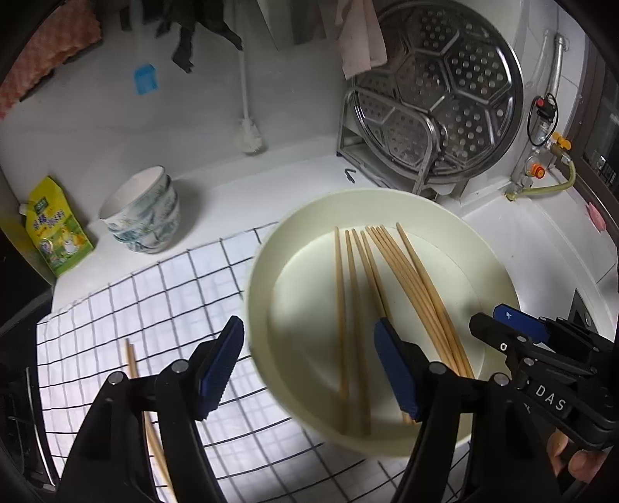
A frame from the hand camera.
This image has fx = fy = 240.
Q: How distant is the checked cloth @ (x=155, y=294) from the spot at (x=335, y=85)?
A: ~0.460 meters
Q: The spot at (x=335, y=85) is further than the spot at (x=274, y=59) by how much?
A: ~0.083 meters
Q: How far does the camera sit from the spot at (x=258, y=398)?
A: ~0.205 meters
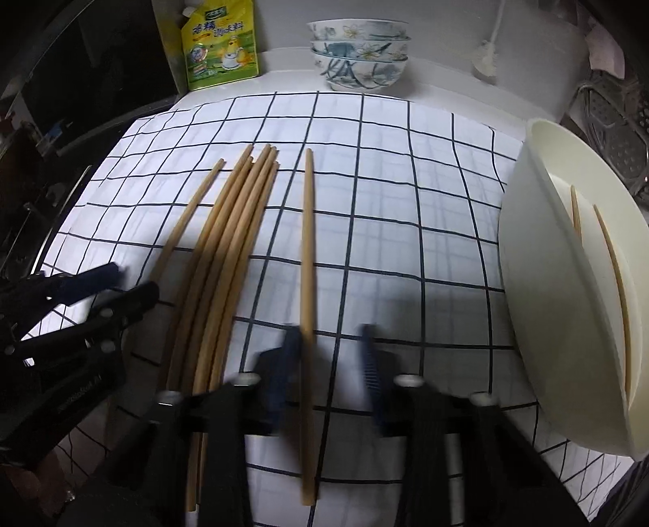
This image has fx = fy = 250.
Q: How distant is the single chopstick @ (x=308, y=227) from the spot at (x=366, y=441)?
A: ~0.127 meters
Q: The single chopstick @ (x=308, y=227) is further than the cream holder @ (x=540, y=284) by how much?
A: ~0.066 meters
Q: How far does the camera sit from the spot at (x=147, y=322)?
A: ~0.127 meters
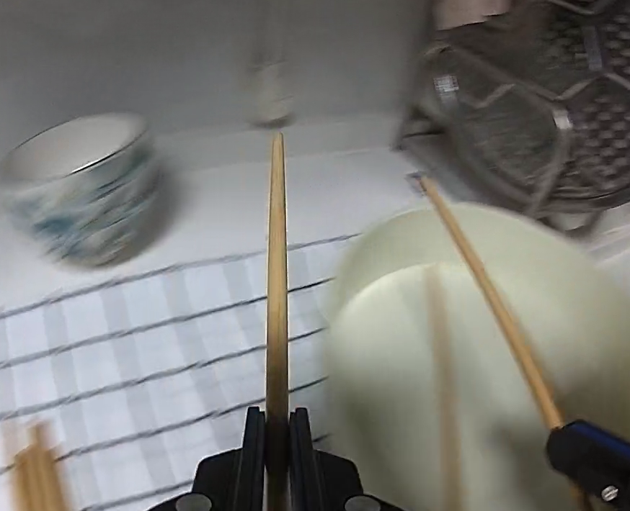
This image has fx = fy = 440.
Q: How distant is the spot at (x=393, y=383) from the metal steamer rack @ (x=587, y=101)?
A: ~0.314 meters
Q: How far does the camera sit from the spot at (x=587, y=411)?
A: ~0.285 meters
